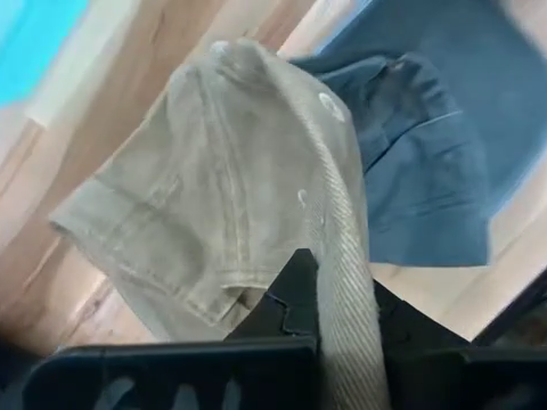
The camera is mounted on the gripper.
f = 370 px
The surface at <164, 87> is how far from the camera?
10.2 inches.
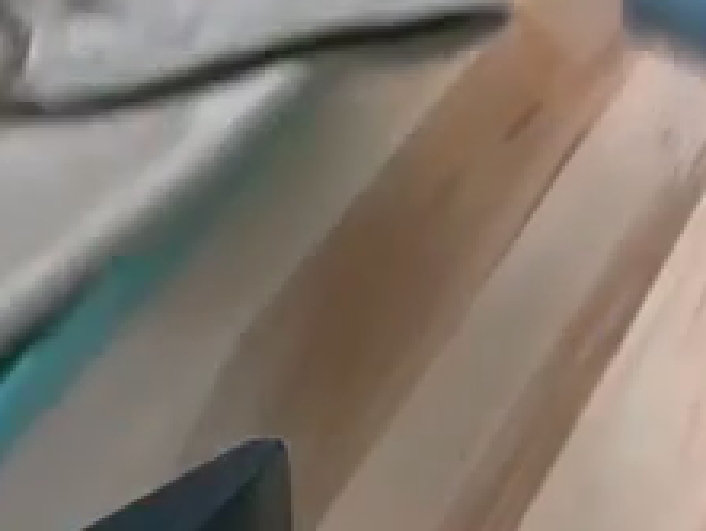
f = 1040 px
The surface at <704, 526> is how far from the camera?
11.3 inches.
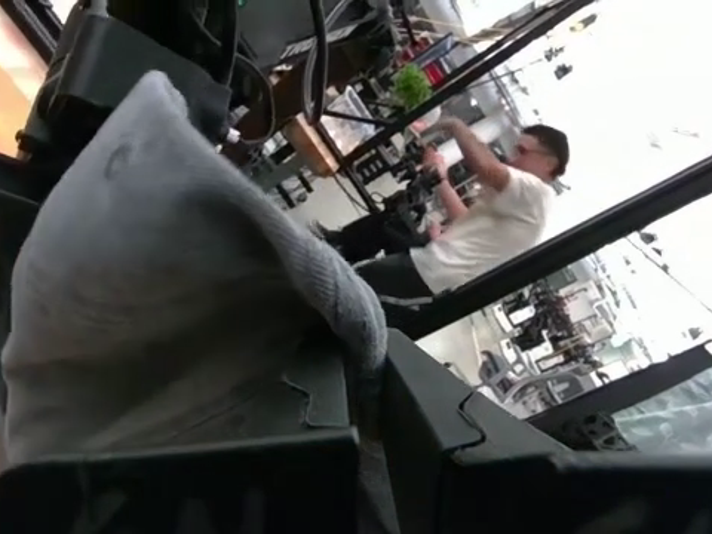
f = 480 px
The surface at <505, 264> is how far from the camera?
26.3 inches.
